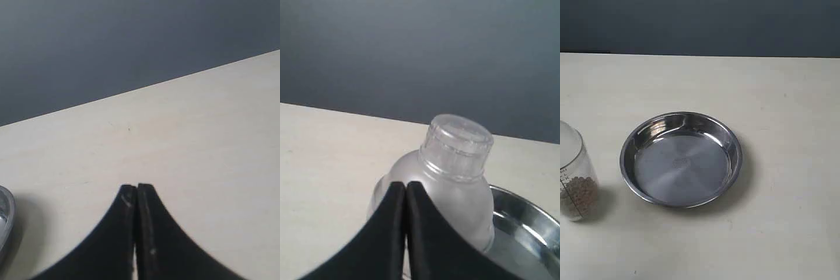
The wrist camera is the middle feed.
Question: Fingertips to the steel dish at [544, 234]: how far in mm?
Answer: 411

